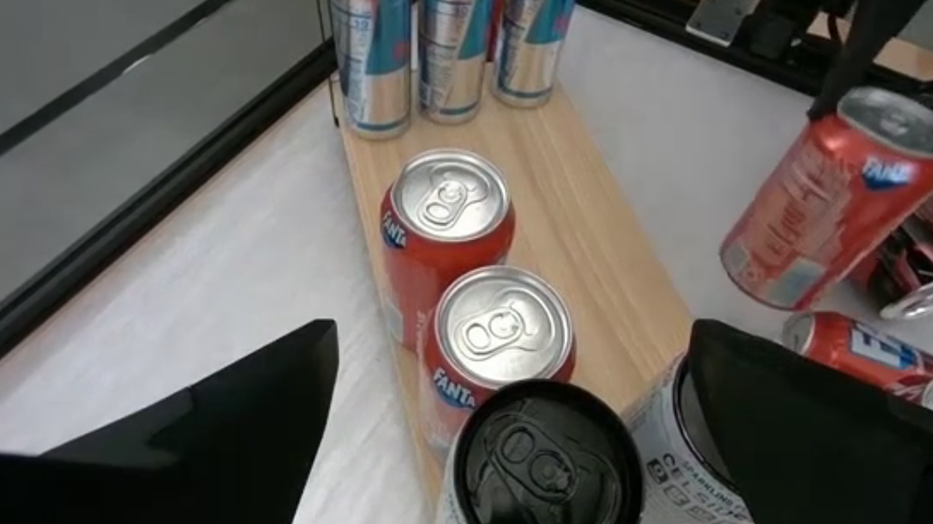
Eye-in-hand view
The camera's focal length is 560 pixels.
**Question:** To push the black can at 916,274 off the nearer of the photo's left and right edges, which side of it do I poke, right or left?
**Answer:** left

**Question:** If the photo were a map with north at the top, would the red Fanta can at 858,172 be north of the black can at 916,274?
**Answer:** yes

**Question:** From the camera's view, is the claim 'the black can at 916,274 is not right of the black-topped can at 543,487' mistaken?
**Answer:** yes

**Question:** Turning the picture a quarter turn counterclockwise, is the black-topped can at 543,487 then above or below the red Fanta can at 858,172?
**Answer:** below

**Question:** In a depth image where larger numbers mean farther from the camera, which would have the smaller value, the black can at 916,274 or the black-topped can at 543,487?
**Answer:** the black-topped can

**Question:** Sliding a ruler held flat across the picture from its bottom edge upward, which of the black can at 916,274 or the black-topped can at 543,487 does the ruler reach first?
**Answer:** the black-topped can

